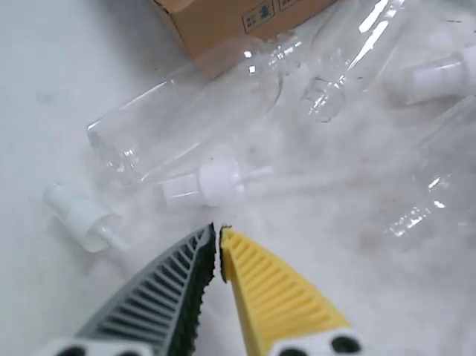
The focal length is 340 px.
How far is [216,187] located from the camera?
16.9cm

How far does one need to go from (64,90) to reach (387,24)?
22.3 centimetres

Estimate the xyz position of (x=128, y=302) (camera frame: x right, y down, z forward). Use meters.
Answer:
(-0.030, 0.034, 0.091)

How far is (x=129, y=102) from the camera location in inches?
8.95

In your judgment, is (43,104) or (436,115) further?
(43,104)

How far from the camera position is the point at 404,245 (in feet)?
0.511

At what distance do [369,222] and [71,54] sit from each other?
0.806ft

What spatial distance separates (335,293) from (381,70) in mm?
126

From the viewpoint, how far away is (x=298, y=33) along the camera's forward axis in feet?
0.710

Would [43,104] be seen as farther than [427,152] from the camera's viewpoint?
Yes

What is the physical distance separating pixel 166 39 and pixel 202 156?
0.098m

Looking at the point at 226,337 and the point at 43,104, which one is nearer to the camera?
the point at 226,337

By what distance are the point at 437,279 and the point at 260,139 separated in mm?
111

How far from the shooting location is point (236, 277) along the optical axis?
0.106m

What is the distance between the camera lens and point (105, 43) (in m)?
0.254

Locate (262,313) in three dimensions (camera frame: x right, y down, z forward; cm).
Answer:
(0.6, 3.6, 8.9)

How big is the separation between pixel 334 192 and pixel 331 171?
0.039 feet

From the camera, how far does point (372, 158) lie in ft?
0.572

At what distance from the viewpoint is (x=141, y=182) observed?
20.4cm

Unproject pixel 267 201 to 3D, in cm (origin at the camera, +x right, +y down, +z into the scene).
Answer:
(1.5, 1.2, 18.0)

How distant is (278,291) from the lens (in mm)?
97
